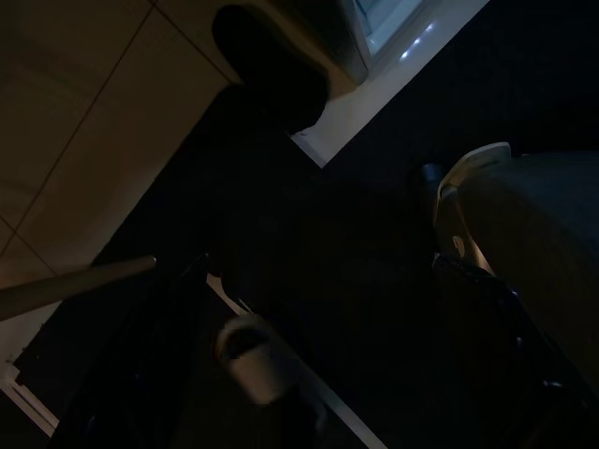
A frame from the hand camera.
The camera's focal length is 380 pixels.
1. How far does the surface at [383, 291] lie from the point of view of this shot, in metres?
Maybe 0.596 m.
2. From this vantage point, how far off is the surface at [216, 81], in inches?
It's roughly 23.2 in from the lens.
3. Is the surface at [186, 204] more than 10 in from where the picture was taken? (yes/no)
yes
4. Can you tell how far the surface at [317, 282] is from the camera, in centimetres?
Roughly 61.2 cm.
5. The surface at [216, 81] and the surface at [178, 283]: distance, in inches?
About 22.3 in.
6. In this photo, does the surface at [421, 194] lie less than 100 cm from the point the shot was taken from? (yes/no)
yes
